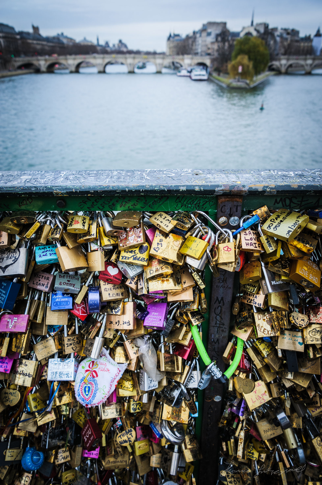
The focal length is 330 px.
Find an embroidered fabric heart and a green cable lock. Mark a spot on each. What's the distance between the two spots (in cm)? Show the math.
Embroidered fabric heart: at (97, 379), depth ≈ 60.0 cm
Green cable lock: at (207, 357), depth ≈ 55.0 cm
Gap across the image ≈ 20.5 cm
Depth gap = 60.0 - 55.0 = 5.0 cm
Total distance = sqrt(gap across the image^2 + depth gap^2) = sqrt(20.5^2 + 5.0^2) = 21.1 cm
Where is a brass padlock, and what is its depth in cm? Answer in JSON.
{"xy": [285, 224], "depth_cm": 47.6}
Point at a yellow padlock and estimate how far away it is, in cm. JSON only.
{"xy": [225, 249], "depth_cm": 49.2}
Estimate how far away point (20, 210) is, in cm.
50.9
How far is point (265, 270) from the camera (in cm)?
53.2
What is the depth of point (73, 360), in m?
0.60
